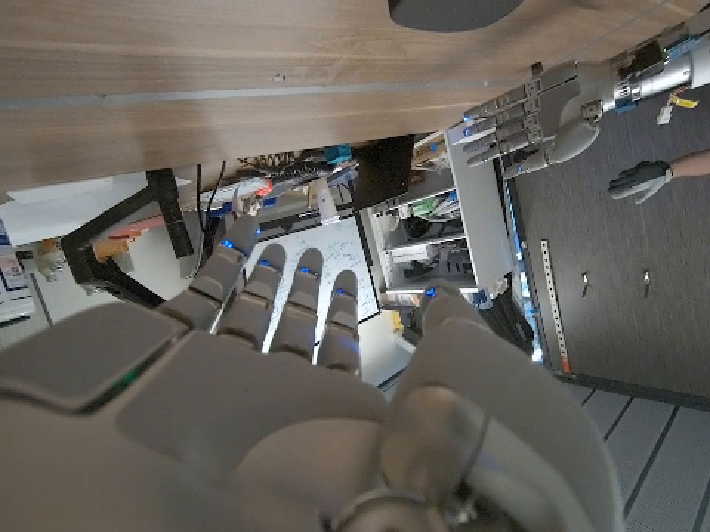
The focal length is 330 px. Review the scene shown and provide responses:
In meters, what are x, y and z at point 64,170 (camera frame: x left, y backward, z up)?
(0.422, -0.478, 0.127)

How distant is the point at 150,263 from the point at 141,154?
1633 millimetres

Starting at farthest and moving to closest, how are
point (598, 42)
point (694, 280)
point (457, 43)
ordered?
1. point (694, 280)
2. point (598, 42)
3. point (457, 43)

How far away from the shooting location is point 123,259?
1.408 metres

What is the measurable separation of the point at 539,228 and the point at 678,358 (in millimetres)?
981

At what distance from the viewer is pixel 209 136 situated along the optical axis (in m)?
0.514

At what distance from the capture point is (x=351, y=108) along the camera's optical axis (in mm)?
588

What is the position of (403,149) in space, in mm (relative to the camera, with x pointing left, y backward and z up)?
(-140, -962, 311)

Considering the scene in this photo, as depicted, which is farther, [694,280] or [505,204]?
[505,204]

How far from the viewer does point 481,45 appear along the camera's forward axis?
0.497 meters

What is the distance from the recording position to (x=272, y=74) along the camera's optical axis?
0.396m

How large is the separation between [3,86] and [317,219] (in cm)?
206.2

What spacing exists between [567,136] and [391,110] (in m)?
0.329

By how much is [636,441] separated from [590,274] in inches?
34.33

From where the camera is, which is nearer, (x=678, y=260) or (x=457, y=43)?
(x=457, y=43)

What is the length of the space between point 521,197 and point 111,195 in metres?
2.286

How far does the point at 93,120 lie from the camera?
1.238 ft

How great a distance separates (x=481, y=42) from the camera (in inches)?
19.18

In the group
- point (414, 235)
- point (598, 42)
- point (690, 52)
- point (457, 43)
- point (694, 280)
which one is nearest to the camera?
point (690, 52)

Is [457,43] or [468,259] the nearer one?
[457,43]

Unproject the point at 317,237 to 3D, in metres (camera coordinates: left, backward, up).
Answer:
(0.270, -2.338, 0.187)

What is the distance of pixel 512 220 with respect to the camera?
231.8cm

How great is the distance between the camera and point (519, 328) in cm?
249.3
